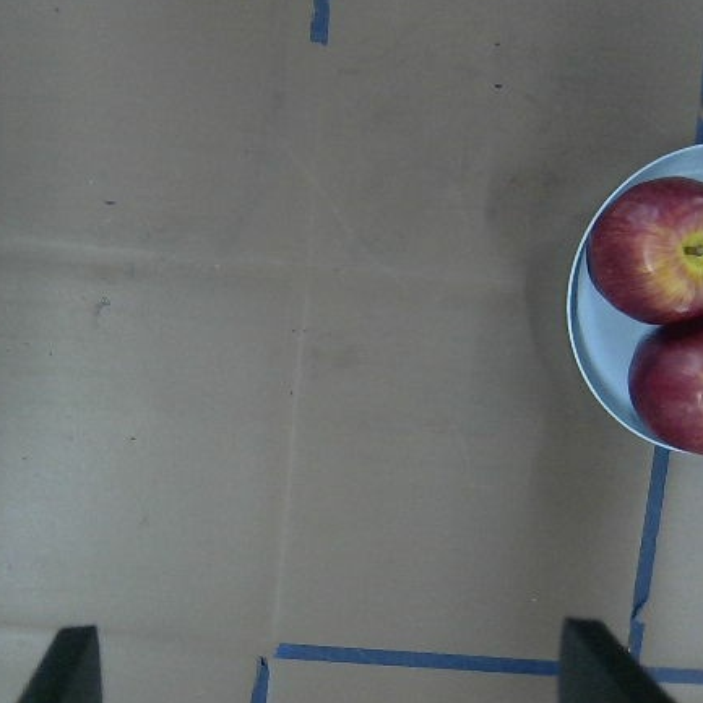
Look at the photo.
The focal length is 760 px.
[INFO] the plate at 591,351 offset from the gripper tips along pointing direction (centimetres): 30
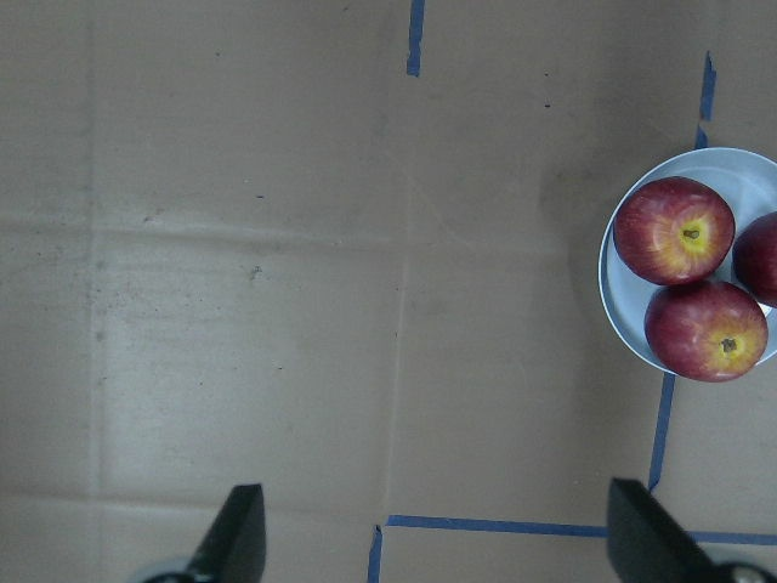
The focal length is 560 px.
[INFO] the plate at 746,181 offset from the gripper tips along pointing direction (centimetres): 31
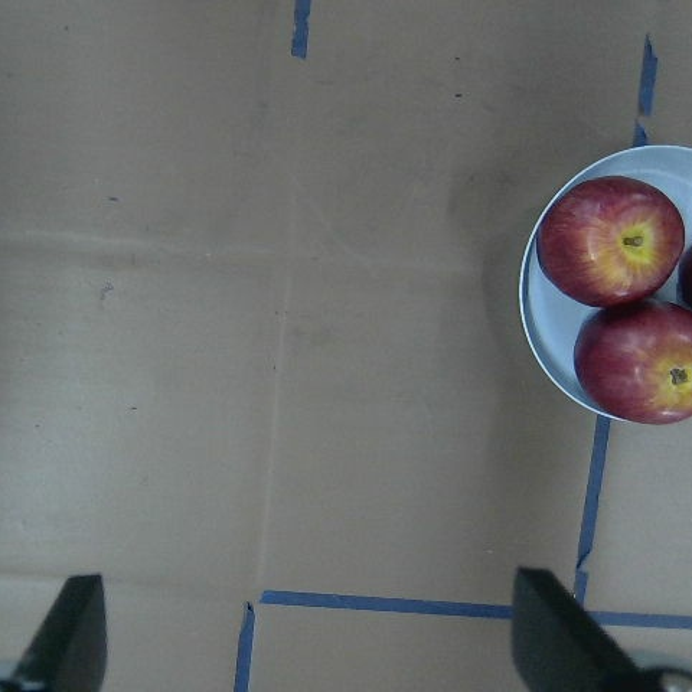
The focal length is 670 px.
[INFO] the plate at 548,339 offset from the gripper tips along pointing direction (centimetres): 30
